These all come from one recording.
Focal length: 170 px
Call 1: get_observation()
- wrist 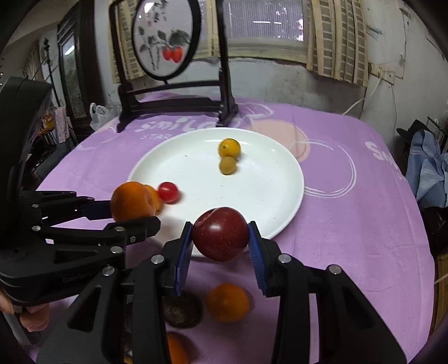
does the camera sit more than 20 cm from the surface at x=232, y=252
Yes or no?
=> No.
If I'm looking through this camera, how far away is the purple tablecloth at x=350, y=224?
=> 18.1 cm.
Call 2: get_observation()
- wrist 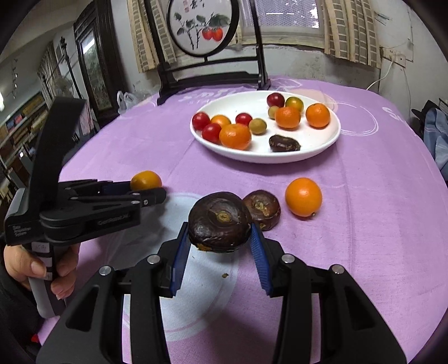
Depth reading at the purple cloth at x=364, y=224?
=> 13.3 cm.
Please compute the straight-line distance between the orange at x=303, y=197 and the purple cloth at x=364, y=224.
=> 8.4 cm.
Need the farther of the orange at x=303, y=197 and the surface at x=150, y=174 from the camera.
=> The surface at x=150, y=174.
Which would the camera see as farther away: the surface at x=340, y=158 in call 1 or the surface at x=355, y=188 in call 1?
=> The surface at x=340, y=158 in call 1.
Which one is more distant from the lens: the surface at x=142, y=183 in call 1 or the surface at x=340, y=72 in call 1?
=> The surface at x=340, y=72 in call 1.
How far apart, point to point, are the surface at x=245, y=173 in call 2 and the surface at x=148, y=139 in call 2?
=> 23.4 cm.
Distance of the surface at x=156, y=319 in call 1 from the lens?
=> 4.1 cm.
